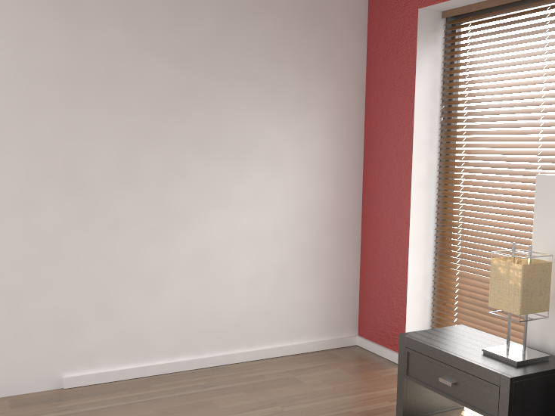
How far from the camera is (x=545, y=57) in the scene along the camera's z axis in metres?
3.35

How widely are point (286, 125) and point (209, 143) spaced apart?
51cm

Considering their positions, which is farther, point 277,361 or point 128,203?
point 277,361

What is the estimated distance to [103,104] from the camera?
140 inches

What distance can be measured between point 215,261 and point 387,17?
1.81 m

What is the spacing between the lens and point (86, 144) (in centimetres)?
354

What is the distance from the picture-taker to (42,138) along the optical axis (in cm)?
344

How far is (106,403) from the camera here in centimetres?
338

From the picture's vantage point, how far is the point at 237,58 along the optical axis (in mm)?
3896

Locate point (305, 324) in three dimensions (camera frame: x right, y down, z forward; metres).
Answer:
(0.18, 0.74, 4.26)

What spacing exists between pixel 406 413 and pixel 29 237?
81.9 inches

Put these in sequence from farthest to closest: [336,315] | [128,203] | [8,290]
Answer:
[336,315], [128,203], [8,290]

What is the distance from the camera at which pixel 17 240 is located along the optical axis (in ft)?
11.2

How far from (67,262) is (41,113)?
773 mm

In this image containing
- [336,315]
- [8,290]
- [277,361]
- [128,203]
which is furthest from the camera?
[336,315]

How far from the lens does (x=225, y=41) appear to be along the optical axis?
12.6ft

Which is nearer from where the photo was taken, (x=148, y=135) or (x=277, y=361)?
(x=148, y=135)

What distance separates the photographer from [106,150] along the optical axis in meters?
3.59

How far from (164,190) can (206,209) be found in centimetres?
28

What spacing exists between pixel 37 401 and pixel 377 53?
2.79m

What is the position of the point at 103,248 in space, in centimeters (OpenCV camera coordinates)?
(-93, 22, 363)

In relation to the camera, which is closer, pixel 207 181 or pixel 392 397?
pixel 392 397

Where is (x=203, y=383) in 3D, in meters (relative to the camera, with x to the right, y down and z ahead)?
(-0.41, 0.97, 3.69)
